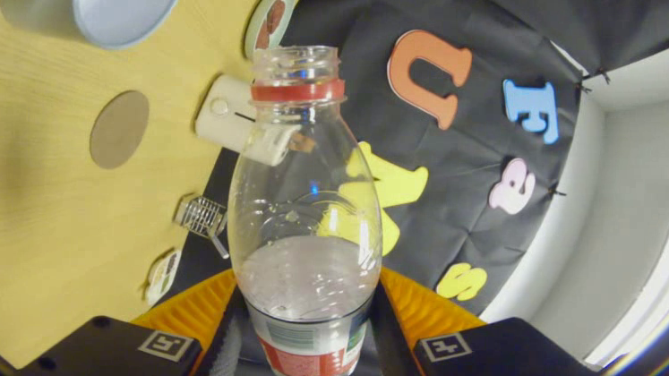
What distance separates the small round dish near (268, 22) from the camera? 52.3cm
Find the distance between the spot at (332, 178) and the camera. 9.6cm
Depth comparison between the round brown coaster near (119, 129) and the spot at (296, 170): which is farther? the round brown coaster near (119, 129)
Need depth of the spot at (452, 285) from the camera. 112.2cm
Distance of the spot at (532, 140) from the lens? 106.3cm
